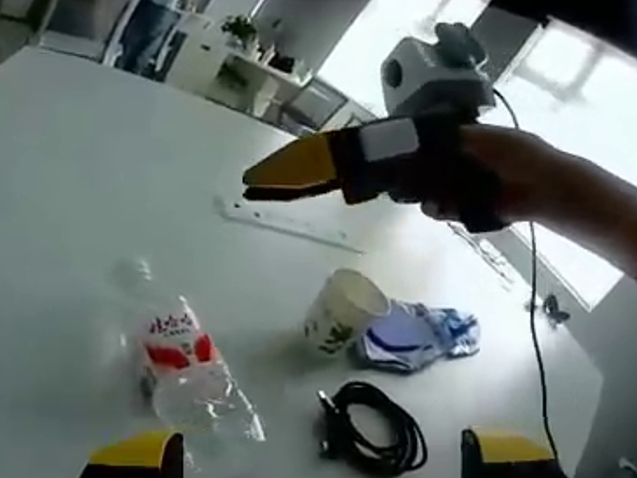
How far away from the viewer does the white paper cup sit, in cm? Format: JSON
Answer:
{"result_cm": 33.6}
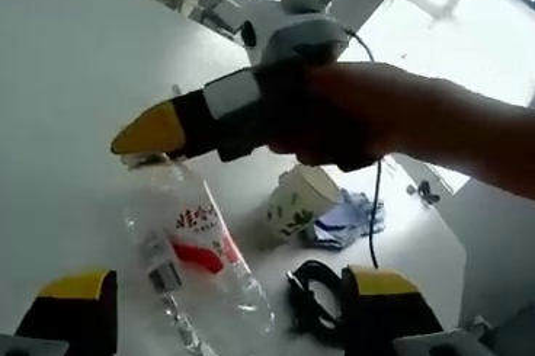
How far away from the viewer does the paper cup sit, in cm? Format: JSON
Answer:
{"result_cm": 29.5}
